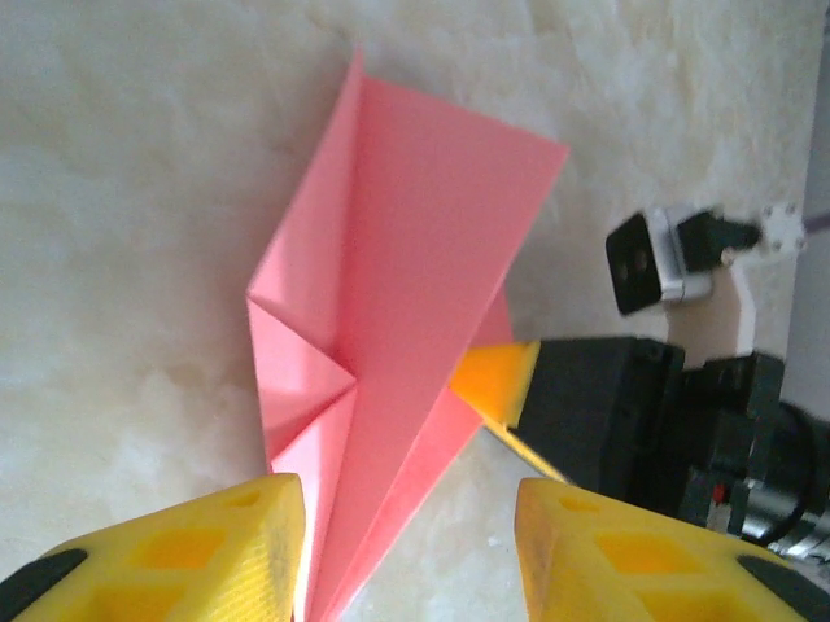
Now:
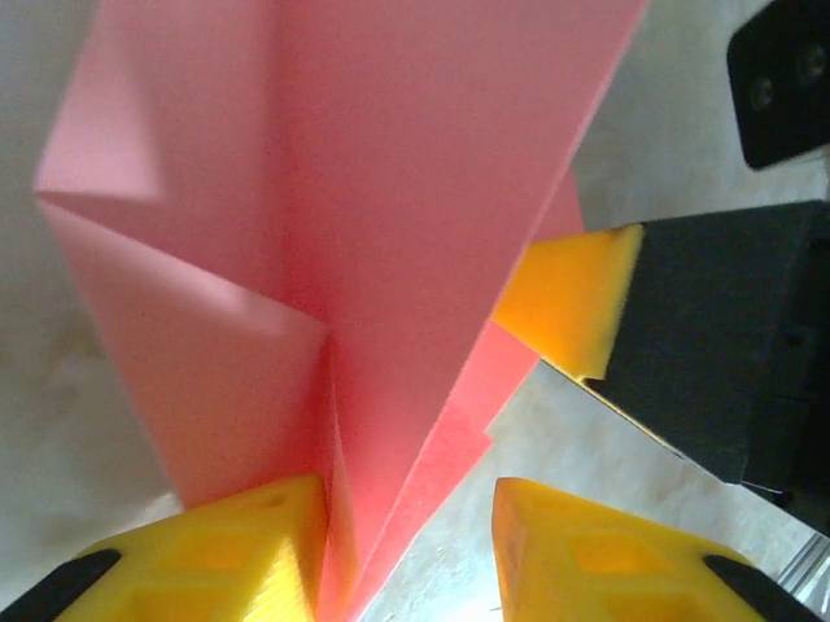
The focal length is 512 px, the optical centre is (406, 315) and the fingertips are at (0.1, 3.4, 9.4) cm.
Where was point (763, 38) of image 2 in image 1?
[619, 245]
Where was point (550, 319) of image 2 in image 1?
[488, 391]
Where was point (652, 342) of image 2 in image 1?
[545, 407]
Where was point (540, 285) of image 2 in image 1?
[483, 373]
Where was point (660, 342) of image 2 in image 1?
[550, 408]
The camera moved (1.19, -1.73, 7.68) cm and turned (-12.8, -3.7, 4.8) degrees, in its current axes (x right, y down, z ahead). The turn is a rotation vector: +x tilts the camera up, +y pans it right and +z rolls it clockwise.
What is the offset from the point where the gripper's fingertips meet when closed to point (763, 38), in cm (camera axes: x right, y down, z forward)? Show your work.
Same point in image 1: (619, 245)
Lens distortion: small
With the camera's turn undone = (619, 245) rotated by (12.8, 3.7, -4.8) degrees = (662, 97)
Shift in x = 662 - 763 = -101 px
Pixels from centre = 662 - 406 = 256 px
Depth = (focal length * move right - pixels from centre * move ahead) / shift = (512 * 1.19 - 256 * 7.68) / (-101) = (609.28 - 1966.08) / (-101) = -1356.8 / (-101) = 13.4 cm
Right of the camera = (x - centre x) * depth / focal length = (763 - 406) * 13.4 / 512 = 9.3 cm
Down from the camera = (y - centre y) * depth / focal length = (38 - 315) * 13.4 / 512 = -7.2 cm
Offset = (right, down, depth) - fingertips = (9.3, -7.2, 13.4) - (0.1, 3.4, 9.4) = (9.2, -10.6, 4.0) cm
Between the fingers? no
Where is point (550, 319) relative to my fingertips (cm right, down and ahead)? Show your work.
Same point in image 1: (488, 391)
Lens distortion: small
With the camera's turn undone = (488, 391) rotated by (12.8, 3.7, -4.8) degrees = (523, 268)
Shift in y = 268 - 319 = -51 px
Pixels from centre = 268 - 315 = -47 px
Depth = (focal length * move down - pixels from centre * move ahead) / shift = (512 * (-1.73) - (-47) * 7.68) / (-51) = (-885.76 - (-360.96)) / (-51) = -524.8 / (-51) = 10.3 cm
Right of the camera = (x - centre x) * depth / focal length = (550 - 406) * 10.3 / 512 = 2.9 cm
Down from the camera = (y - centre y) * depth / focal length = (319 - 315) * 10.3 / 512 = 0.1 cm
Offset = (right, down, depth) - fingertips = (2.9, 0.1, 10.3) - (0.1, 3.4, 9.4) = (2.8, -3.3, 0.9) cm
Between the fingers? no
